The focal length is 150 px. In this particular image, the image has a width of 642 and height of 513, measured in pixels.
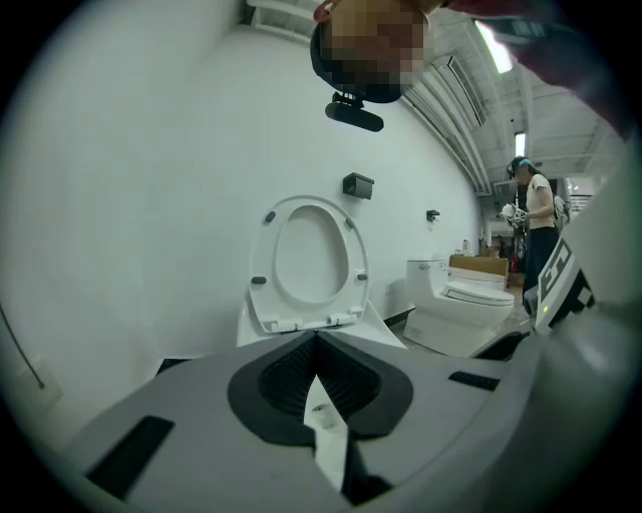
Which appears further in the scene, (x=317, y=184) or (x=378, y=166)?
(x=378, y=166)

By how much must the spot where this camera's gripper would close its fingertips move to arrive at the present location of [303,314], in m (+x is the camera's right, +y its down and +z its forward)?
(-0.054, 0.108, 0.301)

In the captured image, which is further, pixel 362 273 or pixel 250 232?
pixel 250 232

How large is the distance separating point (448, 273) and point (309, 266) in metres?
1.65

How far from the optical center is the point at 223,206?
602 mm

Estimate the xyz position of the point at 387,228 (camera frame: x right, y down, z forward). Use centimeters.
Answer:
(51.0, -21.3, 107.1)

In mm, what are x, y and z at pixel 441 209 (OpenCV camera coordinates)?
(1509, -588, 1531)

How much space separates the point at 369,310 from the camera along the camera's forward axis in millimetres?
465

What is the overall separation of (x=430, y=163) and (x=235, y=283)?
7.445 feet

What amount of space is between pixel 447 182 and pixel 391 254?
176.5 centimetres

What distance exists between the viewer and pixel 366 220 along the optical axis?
97.2 cm

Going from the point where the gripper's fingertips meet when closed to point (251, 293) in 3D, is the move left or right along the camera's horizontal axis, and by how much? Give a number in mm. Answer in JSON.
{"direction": "left", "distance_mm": 184}

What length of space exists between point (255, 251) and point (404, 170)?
4.718 ft

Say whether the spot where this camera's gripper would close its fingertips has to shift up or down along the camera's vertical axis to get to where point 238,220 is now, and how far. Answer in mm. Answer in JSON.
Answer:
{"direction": "up", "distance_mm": 221}

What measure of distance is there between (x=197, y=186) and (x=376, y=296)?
126.0 centimetres

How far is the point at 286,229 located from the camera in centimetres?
45.0

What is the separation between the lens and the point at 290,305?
1.311ft

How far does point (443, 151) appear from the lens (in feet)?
5.54

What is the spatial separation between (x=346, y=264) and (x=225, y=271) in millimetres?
539

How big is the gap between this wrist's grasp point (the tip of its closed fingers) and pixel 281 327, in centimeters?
31.4

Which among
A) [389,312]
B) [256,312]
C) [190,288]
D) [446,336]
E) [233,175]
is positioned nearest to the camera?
[256,312]

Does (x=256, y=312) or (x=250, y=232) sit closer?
(x=256, y=312)

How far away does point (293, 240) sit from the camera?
45.5 cm

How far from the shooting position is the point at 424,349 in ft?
2.71

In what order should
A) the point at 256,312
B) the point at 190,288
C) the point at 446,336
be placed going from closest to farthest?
the point at 256,312 → the point at 190,288 → the point at 446,336

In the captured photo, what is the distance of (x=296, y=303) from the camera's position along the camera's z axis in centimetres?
40.2

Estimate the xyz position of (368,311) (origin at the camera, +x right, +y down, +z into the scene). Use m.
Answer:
(0.159, 0.176, 0.465)
